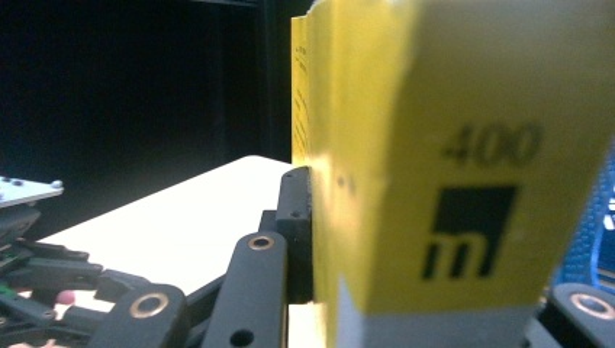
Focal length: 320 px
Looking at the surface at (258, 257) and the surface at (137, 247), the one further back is the surface at (137, 247).
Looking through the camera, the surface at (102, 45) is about 109 cm away.
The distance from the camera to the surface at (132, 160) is 128 cm.
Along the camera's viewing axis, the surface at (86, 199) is 116 cm out.
